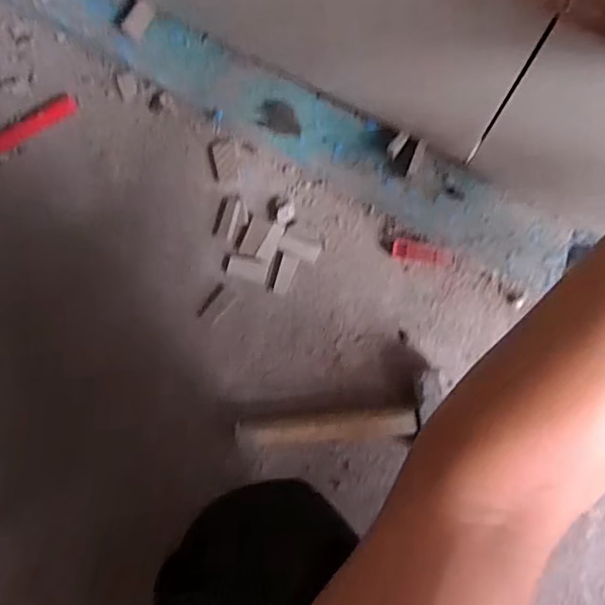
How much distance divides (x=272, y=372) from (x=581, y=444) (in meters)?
0.422

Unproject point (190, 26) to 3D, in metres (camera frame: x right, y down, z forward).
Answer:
(-0.139, -0.344, 0.639)

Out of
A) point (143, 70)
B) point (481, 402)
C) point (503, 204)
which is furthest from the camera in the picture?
point (143, 70)

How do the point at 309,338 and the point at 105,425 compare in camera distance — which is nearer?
the point at 309,338

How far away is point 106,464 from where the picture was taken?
0.717 meters

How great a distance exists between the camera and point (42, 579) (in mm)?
676

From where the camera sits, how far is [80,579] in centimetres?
69.7

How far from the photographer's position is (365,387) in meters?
0.632

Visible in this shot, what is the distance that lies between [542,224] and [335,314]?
256 millimetres

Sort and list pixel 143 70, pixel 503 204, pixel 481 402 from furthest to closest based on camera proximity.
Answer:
pixel 143 70
pixel 503 204
pixel 481 402

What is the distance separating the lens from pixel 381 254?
0.637 m

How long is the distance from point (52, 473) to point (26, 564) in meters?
0.111

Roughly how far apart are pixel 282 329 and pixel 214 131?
10.50 inches

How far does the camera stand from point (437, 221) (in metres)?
0.608

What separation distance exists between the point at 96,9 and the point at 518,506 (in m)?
0.721

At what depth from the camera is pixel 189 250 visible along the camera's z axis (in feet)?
2.173

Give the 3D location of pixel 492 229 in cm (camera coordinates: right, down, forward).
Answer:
(21.6, -8.3, 59.2)

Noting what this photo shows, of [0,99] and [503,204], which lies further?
[0,99]

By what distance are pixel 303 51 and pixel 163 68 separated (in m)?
0.180

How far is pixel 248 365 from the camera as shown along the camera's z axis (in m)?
0.641

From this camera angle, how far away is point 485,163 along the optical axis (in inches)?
22.72

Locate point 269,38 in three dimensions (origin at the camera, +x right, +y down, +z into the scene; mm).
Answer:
(-40, -322, 625)

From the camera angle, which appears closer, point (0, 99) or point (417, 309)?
point (417, 309)
